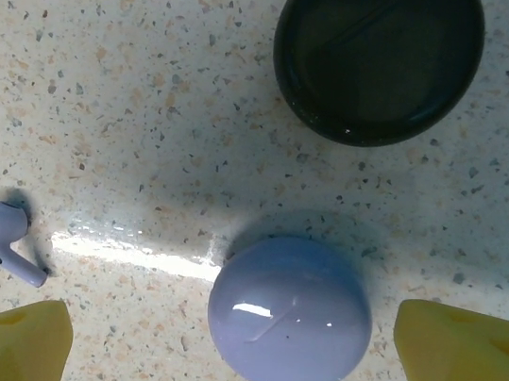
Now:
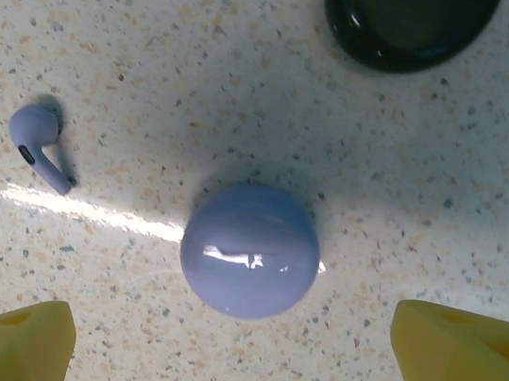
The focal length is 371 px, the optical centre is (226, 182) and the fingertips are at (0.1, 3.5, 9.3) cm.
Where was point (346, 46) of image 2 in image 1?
[305, 123]
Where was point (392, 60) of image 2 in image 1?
[369, 136]
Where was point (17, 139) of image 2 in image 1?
out of view
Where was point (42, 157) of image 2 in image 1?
[11, 253]
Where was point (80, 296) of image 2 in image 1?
out of view
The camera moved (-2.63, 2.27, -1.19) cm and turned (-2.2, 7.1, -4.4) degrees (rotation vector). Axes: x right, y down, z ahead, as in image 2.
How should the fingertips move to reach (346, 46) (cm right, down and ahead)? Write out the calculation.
Match in image 1: (305, 123)
Lens distortion: small
Without the rotation = (305, 123) rotated by (2.2, -7.1, 4.4) degrees = (263, 114)
Disparity in x = 263 − 346 = -83 px
Pixels from centre = 263 − 226 = 37 px
Depth = (focal length × move right − pixels from centre × move ahead) ÷ disparity = (371 × (-2.63) − 37 × (-1.19)) ÷ (-83) = (-975.73 − (-44.03)) ÷ (-83) = -931.7 ÷ (-83) = 11.2 cm
Right of the camera = (x − centre x) × depth ÷ focal length = (346 − 226) × 11.2 ÷ 371 = 3.6 cm
Down from the camera = (y − centre y) × depth ÷ focal length = (46 − 182) × 11.2 ÷ 371 = -4.1 cm
Offset = (right, down, depth) − fingertips = (3.6, -4.1, 11.2) − (0.1, 3.5, 9.3) = (3.5, -7.6, 1.9) cm
Is that point where the fingertips would close? no
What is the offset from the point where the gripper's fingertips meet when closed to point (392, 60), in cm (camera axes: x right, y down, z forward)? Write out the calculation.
Match in image 1: (369, 136)
Lens distortion: small
Without the rotation = (369, 136) rotated by (2.2, -7.1, 4.4) degrees = (322, 133)
Disparity in y = 133 − 60 = 73 px
Pixels from centre = 133 − 182 = -49 px
Depth = (focal length × move down − pixels from centre × move ahead) ÷ disparity = (371 × 2.27 − (-49) × (-1.19)) ÷ 73 = (842.17 − 58.31) ÷ 73 = 783.86 ÷ 73 = 10.7 cm
Right of the camera = (x − centre x) × depth ÷ focal length = (392 − 226) × 10.7 ÷ 371 = 4.8 cm
Down from the camera = (y − centre y) × depth ÷ focal length = (60 − 182) × 10.7 ÷ 371 = -3.5 cm
Offset = (right, down, depth) − fingertips = (4.8, -3.5, 10.7) − (0.1, 3.5, 9.3) = (4.7, -7.0, 1.4) cm
Is that point where the fingertips would close? no
